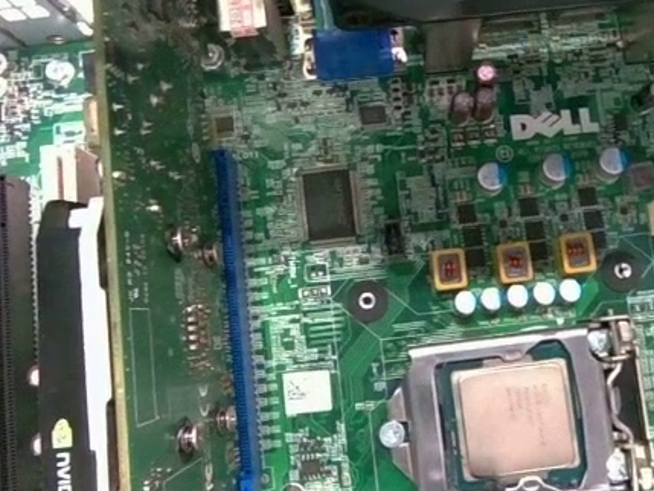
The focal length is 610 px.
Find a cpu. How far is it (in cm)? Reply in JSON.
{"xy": [517, 420], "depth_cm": 16.6}
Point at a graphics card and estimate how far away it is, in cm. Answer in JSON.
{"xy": [69, 403], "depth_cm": 10.1}
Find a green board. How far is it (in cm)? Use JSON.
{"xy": [389, 157], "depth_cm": 17.9}
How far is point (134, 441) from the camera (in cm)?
10.2
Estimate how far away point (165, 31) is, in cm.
13.9
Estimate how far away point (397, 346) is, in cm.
17.3
